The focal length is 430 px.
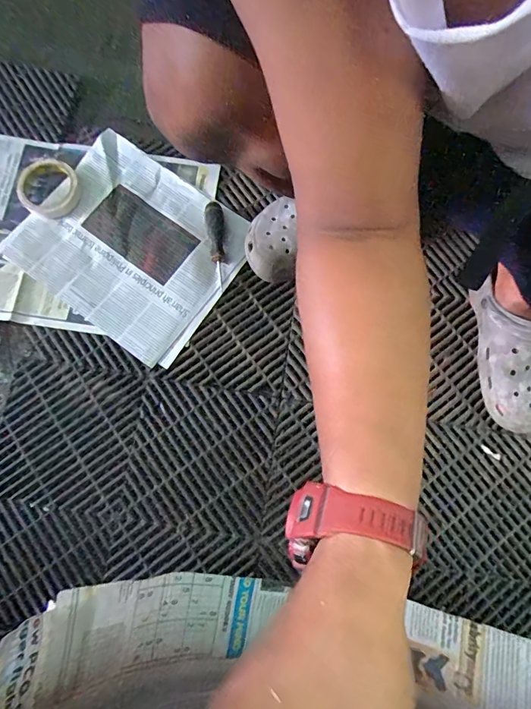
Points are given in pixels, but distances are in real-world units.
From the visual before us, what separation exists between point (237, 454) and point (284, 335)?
0.639 feet

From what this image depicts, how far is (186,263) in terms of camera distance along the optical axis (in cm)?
69.6

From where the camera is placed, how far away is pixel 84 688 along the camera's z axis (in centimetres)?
31.8

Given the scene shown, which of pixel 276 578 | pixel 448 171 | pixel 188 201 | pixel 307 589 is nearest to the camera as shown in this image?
pixel 307 589

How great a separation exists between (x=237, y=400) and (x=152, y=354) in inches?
5.85

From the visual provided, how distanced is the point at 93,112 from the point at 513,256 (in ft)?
2.36

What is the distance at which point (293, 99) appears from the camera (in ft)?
0.85

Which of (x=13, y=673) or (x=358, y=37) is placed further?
(x=13, y=673)

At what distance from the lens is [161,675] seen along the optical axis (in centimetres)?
36.9

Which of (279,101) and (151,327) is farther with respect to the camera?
(151,327)

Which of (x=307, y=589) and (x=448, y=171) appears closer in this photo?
(x=307, y=589)

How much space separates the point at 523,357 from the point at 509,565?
0.29m

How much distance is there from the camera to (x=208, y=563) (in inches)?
23.36

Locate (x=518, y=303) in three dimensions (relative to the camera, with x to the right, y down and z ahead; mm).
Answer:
(350, -71, 600)

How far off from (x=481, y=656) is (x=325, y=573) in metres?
0.31

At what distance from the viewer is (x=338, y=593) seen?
20.1cm

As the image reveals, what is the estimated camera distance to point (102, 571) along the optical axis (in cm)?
58.8

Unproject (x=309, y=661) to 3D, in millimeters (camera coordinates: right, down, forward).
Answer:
(18, 129, 182)

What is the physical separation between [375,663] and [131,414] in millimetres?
523

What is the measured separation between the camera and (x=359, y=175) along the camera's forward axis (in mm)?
269

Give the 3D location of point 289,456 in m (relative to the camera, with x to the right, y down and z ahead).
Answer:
(0.035, 0.150, 0.636)

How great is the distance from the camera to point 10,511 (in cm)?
60.5

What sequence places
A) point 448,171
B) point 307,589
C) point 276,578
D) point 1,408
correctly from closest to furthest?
point 307,589 → point 448,171 → point 276,578 → point 1,408
